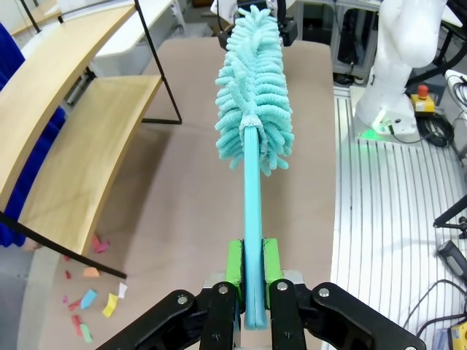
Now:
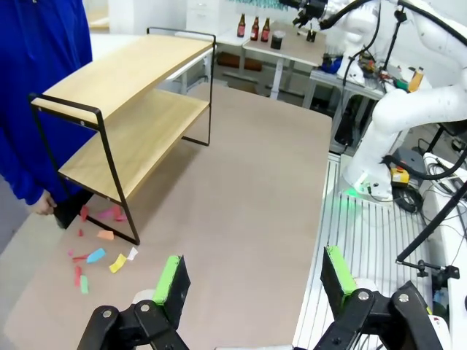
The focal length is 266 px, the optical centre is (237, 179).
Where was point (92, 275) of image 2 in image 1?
[90, 321]
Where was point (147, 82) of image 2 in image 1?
[40, 111]
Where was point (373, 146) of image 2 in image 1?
[388, 77]
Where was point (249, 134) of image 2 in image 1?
hidden
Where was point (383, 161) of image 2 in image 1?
[402, 92]
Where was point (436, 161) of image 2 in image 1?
[461, 80]
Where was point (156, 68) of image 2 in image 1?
[55, 77]
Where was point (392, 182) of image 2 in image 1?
[416, 113]
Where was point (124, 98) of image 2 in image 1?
[14, 154]
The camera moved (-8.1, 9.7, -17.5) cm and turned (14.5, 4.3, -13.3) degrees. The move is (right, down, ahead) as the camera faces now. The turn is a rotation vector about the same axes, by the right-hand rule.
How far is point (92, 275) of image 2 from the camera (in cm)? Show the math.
In image 1: (90, 321)
Lens distortion: too large to triangulate
Depth by eye ≈ 51.0 cm
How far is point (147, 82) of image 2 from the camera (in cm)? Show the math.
In image 1: (40, 111)
Lens distortion: too large to triangulate
Depth by eye ≈ 42.9 cm
